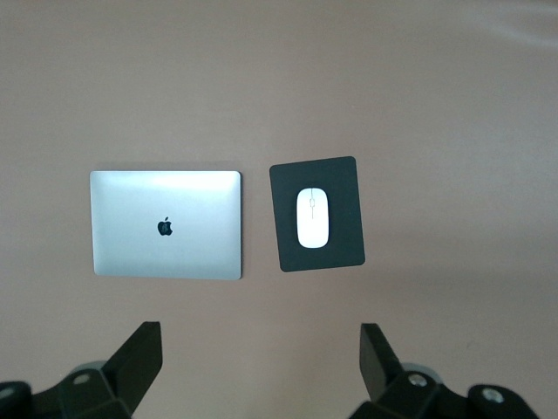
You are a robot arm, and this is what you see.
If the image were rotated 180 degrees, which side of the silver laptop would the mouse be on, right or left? Left
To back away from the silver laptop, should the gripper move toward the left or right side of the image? Right
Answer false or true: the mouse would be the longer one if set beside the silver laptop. False
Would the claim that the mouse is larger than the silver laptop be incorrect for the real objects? Yes
